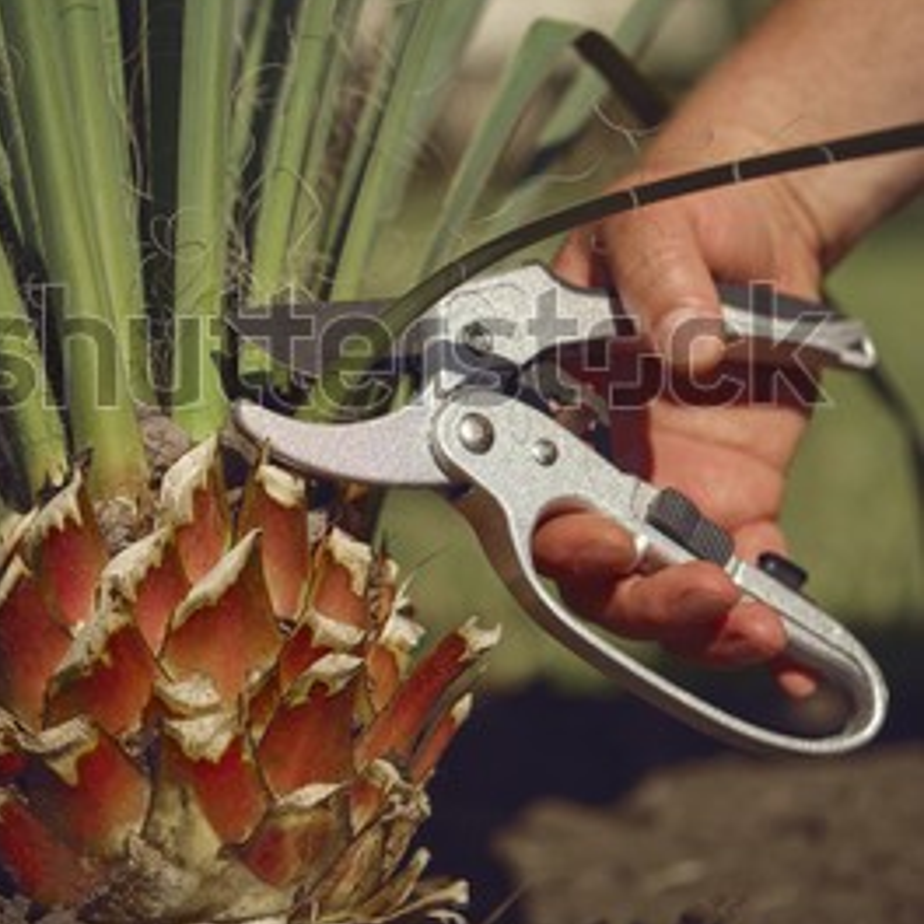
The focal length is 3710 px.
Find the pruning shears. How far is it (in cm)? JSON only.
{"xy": [558, 460], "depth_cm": 101.0}
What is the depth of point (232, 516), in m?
0.961
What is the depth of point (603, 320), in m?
1.031
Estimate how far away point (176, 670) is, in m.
0.929
